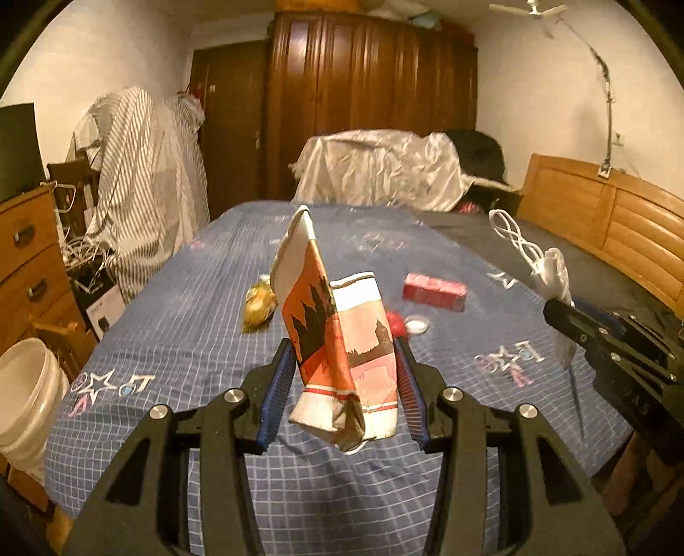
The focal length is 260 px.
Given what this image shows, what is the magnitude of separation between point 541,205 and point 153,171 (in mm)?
2385

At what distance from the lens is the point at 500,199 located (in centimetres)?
154.4

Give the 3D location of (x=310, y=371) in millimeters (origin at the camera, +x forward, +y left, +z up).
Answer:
(104, 14, -35)

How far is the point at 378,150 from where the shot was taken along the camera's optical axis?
1.522 m

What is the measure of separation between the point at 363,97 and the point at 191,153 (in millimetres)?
1454

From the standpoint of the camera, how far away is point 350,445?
0.299 ft

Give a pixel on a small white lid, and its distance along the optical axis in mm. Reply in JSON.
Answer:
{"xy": [416, 324], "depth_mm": 433}

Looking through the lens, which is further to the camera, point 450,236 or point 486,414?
point 450,236

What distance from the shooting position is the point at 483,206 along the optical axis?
1570mm

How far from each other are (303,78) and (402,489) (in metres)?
2.348

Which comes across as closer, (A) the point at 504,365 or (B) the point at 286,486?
(B) the point at 286,486

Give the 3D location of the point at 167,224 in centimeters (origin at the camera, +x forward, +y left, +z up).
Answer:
(119.3, 97.7, 34.0)

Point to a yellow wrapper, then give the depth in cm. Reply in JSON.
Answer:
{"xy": [258, 307], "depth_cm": 38.0}

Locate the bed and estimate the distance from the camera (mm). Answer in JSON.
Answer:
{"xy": [179, 324], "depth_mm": 363}

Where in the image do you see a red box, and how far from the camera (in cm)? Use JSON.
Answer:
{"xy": [434, 292], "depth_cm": 50.0}

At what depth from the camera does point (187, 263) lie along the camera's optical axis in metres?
0.567

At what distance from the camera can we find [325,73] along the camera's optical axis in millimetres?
1605

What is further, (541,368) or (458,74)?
(458,74)

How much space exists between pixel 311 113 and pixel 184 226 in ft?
4.223

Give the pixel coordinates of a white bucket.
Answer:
(26, 388)

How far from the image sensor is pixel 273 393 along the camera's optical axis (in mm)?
80

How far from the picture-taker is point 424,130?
1.938 metres

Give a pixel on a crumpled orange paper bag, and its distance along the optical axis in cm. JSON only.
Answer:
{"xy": [338, 342], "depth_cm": 9.4}
